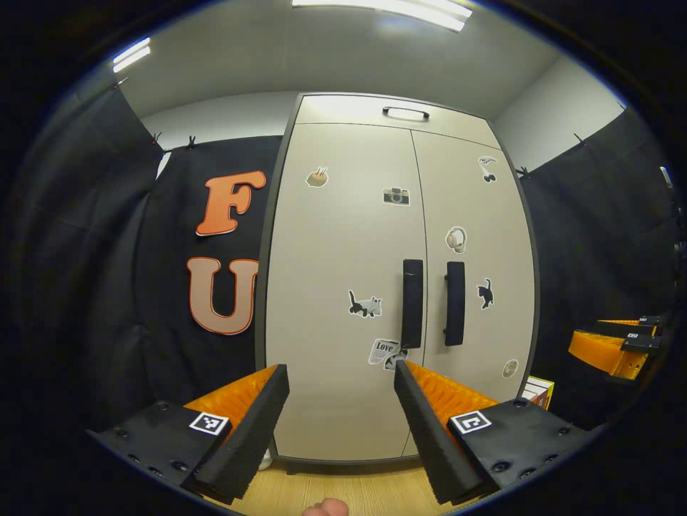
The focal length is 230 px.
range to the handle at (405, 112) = 43 cm
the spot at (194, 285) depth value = 74 cm
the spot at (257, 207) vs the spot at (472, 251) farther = the spot at (257, 207)
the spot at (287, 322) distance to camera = 33 cm
